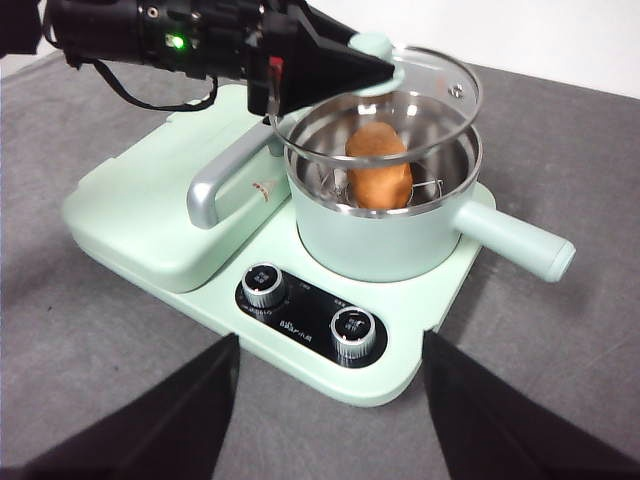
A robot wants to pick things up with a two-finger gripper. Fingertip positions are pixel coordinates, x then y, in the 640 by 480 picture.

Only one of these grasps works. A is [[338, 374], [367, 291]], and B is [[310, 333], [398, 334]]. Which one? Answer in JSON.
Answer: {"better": "B", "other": "blocked"}

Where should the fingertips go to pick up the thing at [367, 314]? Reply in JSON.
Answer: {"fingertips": [[318, 336], [389, 336]]}

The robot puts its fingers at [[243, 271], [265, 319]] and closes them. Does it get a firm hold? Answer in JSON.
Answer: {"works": true}

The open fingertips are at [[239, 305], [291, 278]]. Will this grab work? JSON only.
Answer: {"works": true}

